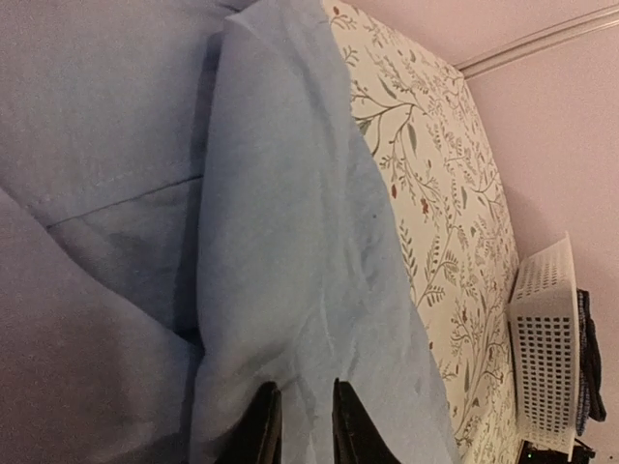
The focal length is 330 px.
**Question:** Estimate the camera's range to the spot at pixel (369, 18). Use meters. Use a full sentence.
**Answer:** Relative to the camera, the spot at pixel (369, 18) sits at a depth of 0.267 meters.

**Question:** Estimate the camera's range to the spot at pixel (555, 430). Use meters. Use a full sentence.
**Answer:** Relative to the camera, the spot at pixel (555, 430) sits at a depth of 0.342 meters.

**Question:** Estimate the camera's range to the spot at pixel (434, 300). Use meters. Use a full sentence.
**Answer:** Relative to the camera, the spot at pixel (434, 300) sits at a depth of 0.230 meters.

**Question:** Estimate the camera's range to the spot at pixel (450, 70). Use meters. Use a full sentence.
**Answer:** Relative to the camera, the spot at pixel (450, 70) sits at a depth of 0.450 meters.

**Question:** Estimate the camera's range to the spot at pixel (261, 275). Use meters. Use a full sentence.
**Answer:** Relative to the camera, the spot at pixel (261, 275) sits at a depth of 0.098 meters.

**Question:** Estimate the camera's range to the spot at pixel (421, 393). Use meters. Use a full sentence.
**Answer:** Relative to the camera, the spot at pixel (421, 393) sits at a depth of 0.165 meters.

